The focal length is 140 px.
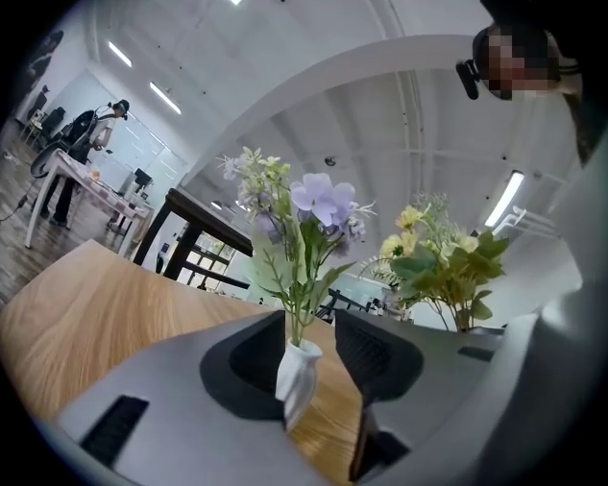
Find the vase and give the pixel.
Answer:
(298,376)

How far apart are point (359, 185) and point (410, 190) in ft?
3.876

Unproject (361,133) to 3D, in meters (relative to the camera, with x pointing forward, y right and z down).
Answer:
(2.068, 1.002, -1.913)

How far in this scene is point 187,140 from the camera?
281.0cm

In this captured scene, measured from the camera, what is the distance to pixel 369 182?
3.027 m

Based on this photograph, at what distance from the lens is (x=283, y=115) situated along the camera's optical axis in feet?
7.561

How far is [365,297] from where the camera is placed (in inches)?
211.60

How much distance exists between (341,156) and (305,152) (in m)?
0.853

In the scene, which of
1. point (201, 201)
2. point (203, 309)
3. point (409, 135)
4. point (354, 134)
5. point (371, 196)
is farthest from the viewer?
point (201, 201)

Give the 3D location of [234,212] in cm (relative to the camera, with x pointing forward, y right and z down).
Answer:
(608.1, -310.6, -135.4)

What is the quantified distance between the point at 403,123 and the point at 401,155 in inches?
25.38

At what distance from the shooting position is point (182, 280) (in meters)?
5.668

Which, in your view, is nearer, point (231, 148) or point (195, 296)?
point (195, 296)

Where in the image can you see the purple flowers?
(320, 204)

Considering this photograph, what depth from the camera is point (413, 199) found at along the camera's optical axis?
2.706 metres

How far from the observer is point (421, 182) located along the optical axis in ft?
7.188

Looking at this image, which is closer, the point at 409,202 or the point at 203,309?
the point at 203,309

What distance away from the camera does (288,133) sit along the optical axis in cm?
268.4

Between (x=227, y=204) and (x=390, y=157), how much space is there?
6.146 meters
